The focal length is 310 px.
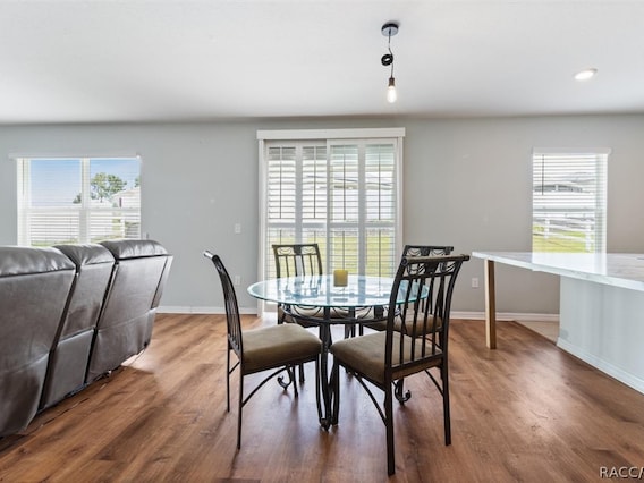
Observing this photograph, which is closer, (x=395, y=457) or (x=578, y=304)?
(x=395, y=457)

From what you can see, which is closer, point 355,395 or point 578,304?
point 355,395

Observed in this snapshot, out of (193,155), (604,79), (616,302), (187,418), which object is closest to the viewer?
(187,418)

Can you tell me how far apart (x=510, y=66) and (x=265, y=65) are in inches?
77.7

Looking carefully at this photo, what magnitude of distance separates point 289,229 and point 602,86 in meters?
3.37

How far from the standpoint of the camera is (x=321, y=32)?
2.05m

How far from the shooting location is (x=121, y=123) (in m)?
3.88

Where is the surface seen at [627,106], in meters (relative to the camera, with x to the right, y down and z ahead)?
(3.24, -1.44, 3.19)

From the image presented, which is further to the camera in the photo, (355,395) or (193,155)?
(193,155)

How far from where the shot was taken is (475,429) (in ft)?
5.12

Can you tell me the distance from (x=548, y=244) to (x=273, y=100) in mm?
3497

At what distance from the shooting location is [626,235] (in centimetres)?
345

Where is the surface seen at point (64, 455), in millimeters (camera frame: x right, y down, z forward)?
(-1158, 961, 1394)

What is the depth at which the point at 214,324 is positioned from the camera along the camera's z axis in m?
3.37

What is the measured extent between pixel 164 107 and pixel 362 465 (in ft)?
12.1

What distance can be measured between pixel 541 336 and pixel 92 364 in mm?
3732

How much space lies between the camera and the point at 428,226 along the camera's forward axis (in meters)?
3.64

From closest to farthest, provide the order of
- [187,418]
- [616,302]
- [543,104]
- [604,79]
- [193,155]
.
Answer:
[187,418] < [616,302] < [604,79] < [543,104] < [193,155]

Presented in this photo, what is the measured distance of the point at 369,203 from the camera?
360 centimetres

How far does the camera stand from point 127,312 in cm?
212

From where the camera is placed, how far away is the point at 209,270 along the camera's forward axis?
152 inches

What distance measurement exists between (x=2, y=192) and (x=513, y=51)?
589 centimetres

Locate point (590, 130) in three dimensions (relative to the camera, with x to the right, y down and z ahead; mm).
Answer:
(3088, -1272, 3468)
